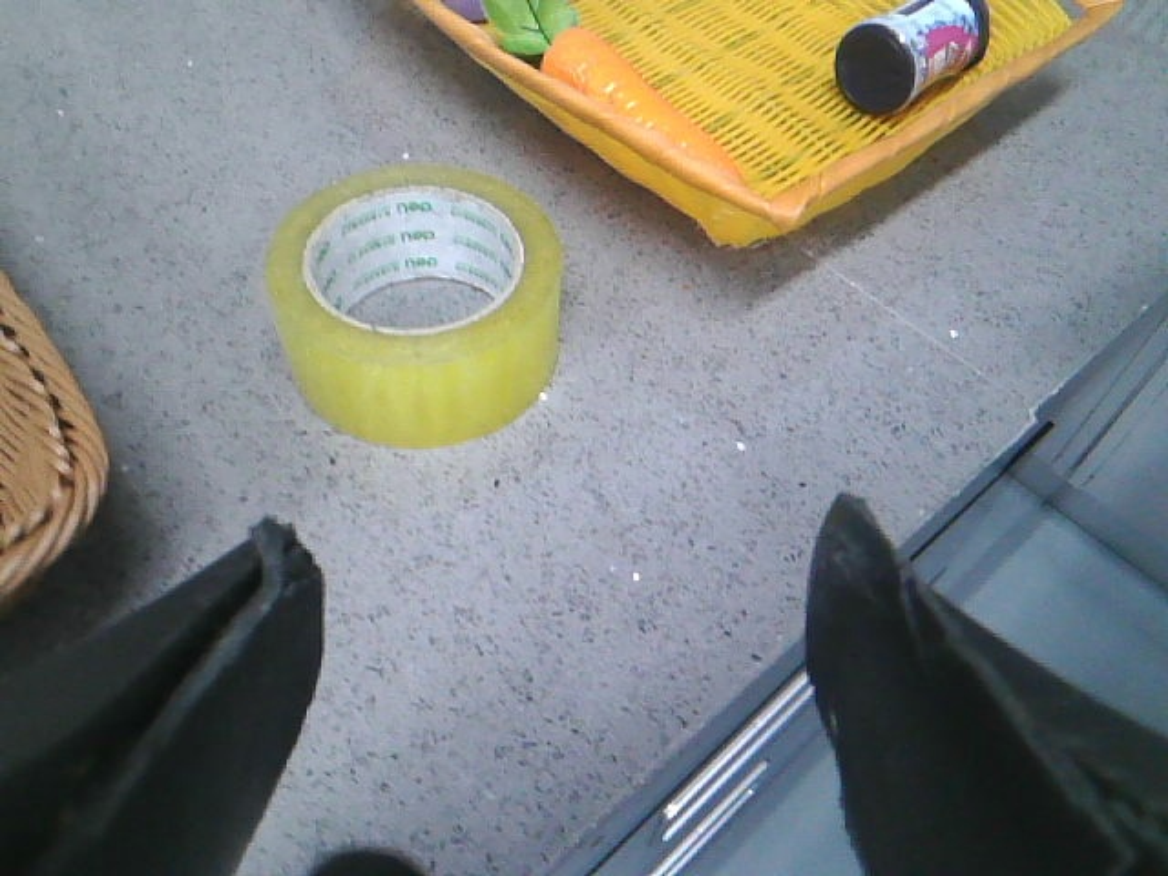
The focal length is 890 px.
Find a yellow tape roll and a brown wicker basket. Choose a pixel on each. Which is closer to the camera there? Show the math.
Yellow tape roll: at (407, 223), depth ~ 37.5 cm
Brown wicker basket: at (55, 460), depth ~ 25.0 cm
Depths: 25.0 < 37.5
Closer to the camera: brown wicker basket
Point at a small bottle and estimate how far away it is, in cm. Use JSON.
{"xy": [926, 41], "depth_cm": 44.8}
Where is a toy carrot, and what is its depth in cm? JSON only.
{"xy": [581, 59], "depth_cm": 43.7}
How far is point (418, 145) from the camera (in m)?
0.460
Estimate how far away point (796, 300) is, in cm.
40.0
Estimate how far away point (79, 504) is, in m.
0.244
